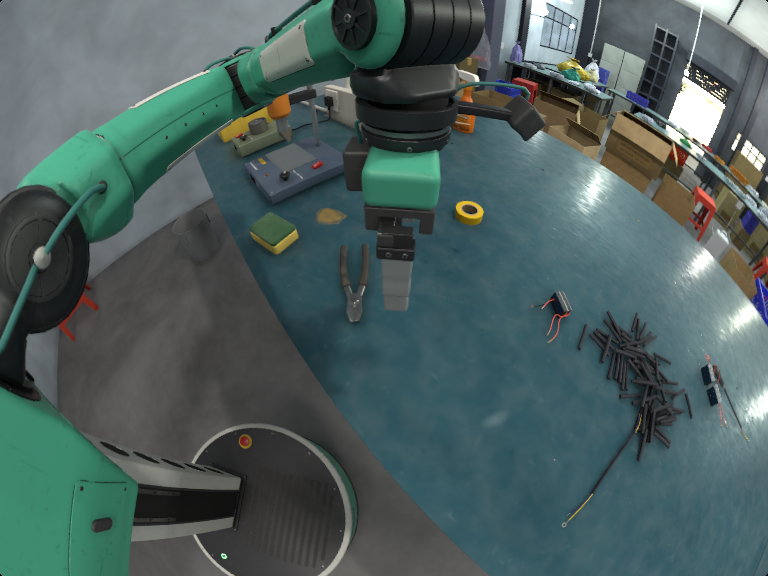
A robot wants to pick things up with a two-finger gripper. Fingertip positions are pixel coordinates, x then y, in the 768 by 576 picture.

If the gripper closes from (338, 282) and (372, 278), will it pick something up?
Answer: Yes

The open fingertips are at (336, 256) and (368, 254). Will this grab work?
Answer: No

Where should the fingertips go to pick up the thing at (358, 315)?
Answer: [[335, 283], [374, 280]]

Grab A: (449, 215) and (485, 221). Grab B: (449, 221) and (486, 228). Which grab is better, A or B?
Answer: A

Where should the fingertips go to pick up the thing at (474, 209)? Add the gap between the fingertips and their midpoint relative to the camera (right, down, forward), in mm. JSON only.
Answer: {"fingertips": [[451, 210], [486, 219]], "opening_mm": 81, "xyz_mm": [187, -161, 605]}

